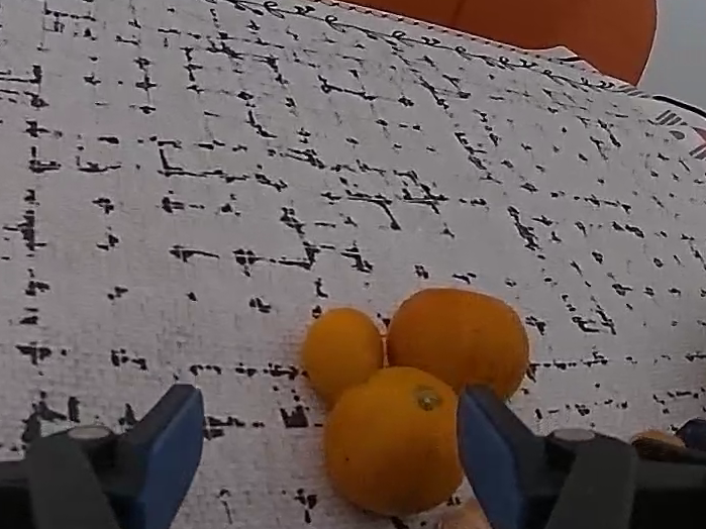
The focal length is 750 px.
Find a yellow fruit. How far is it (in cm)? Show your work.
Location: (389, 430)
Opposite edges: (385, 369), (397, 515)
Span in the image = sqrt((397 - 385)^2 + (515 - 369)^2) = 146 px
Actual span: about 3.7 cm
Distance from the camera = focal length * actual span / span in the image = 750 * 3.7 / 146 = 19.0 cm
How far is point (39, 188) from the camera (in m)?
0.23
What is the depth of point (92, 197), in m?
0.23
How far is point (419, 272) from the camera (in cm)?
26.6
